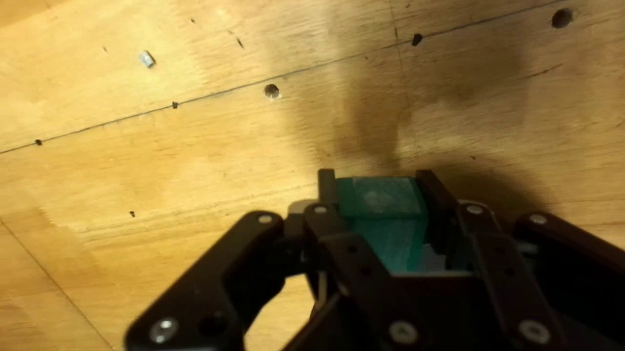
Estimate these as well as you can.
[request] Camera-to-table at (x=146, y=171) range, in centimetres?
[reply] 27.2 centimetres
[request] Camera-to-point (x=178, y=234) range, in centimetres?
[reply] 29.5 centimetres
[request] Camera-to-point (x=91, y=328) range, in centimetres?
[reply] 38.2 centimetres
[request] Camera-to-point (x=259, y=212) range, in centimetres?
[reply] 11.9 centimetres
